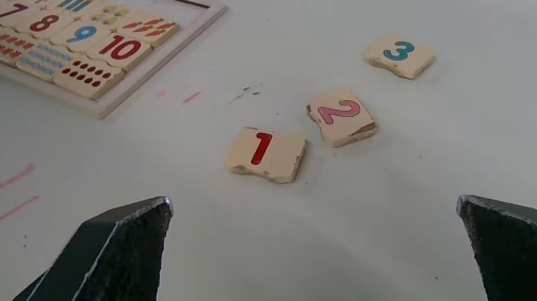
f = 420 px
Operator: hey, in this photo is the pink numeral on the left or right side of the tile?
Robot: Right.
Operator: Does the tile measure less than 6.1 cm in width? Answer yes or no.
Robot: Yes.
